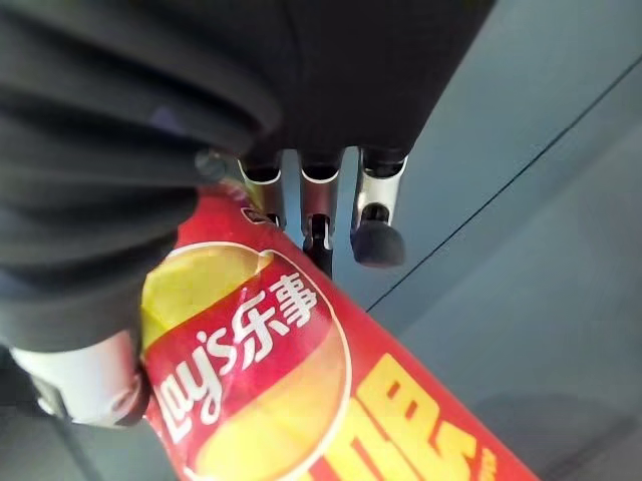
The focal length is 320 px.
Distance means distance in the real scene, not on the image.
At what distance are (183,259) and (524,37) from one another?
1.173 feet

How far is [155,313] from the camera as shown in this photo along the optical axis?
8.5cm

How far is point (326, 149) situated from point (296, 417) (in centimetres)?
7.1

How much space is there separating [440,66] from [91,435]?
693 millimetres

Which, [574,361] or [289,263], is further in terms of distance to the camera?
[574,361]

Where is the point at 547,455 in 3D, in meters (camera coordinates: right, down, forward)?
(0.219, 0.182, 0.287)

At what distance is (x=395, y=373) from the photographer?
7.6 cm

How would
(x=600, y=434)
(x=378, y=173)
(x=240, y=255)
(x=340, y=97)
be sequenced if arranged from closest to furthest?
(x=340, y=97) → (x=240, y=255) → (x=378, y=173) → (x=600, y=434)

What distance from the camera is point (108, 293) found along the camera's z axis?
0.201 ft

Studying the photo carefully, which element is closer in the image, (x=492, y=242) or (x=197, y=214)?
(x=197, y=214)

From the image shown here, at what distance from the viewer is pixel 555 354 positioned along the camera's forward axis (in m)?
0.284

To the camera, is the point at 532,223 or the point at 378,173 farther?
the point at 532,223

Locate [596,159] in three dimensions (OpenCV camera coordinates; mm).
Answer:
(246, -82, 268)

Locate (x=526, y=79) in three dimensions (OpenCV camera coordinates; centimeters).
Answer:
(19.7, -15.8, 28.4)

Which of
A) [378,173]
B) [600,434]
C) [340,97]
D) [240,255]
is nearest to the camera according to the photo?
[340,97]

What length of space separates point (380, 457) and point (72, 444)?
693 millimetres

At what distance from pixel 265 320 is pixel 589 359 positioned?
328 mm

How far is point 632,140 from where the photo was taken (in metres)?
0.257

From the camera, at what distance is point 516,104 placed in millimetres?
288

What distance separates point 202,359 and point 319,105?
6.7 centimetres

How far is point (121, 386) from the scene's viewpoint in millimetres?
80

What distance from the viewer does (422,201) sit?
32.2 cm

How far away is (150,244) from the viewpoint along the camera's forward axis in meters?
0.065
